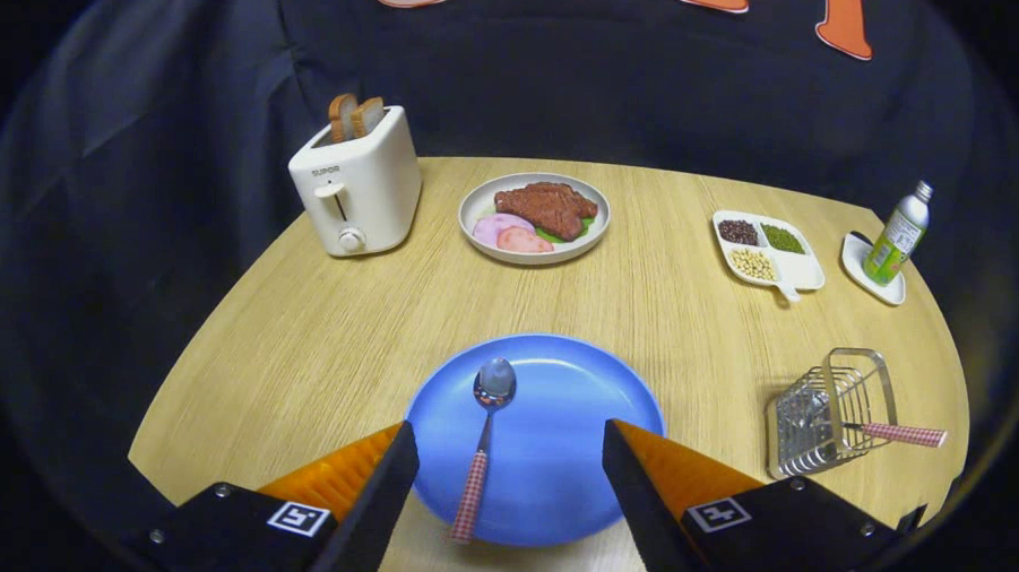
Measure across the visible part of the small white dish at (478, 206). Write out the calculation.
Real size ~ 19.9 cm
Edges: (458, 218), (609, 218)
Size in pixels = 609 - 458 = 151 px
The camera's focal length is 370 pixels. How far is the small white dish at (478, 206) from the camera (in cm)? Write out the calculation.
Distance from the camera = focal length * real size / size in pixels = 370 * 19.9 / 151 = 48.8 cm
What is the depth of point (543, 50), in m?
0.531
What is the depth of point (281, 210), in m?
0.819
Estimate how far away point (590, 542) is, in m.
0.199
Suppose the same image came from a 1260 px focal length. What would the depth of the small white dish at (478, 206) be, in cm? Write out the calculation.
Distance from the camera = focal length * real size / size in pixels = 1260 * 19.9 / 151 = 166.1 cm
